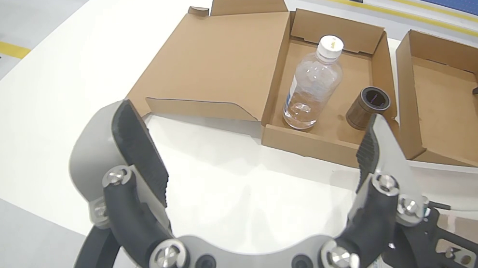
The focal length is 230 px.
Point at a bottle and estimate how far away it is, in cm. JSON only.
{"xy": [317, 76], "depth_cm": 31.7}
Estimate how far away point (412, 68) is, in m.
0.437
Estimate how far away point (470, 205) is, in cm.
35.9
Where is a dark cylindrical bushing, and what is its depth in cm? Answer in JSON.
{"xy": [373, 101], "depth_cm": 39.9}
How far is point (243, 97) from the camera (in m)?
0.387
